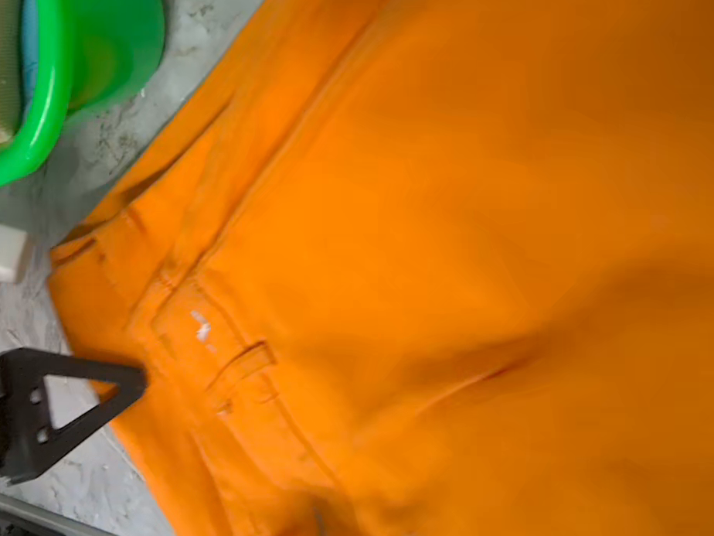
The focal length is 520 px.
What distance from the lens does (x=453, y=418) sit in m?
0.20

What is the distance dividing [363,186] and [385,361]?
64 millimetres

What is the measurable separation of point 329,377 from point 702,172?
13.0 cm

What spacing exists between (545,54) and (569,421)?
0.10 metres

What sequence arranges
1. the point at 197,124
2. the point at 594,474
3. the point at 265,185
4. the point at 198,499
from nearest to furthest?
the point at 594,474
the point at 265,185
the point at 197,124
the point at 198,499

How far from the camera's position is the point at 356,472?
23.2cm

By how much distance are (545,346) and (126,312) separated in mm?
214

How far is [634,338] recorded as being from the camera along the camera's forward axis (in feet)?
0.58

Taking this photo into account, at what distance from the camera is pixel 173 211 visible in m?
0.27

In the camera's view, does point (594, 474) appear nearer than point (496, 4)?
No

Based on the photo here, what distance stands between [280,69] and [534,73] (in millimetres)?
87

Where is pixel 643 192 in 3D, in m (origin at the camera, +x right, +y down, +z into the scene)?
(0.070, -0.018, 0.166)

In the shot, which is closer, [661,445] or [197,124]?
[661,445]

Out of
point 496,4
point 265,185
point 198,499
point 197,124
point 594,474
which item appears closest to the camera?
point 496,4

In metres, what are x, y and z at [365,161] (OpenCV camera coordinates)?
(0.000, -0.035, 0.194)

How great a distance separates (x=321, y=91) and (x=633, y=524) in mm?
163

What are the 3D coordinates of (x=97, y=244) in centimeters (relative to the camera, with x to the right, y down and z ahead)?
(-15.7, -1.4, 28.8)

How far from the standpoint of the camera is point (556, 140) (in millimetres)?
171

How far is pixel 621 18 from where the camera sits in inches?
6.34

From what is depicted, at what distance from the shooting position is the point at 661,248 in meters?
0.17

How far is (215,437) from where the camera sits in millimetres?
273

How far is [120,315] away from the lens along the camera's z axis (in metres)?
0.28

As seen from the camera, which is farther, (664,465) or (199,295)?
(199,295)
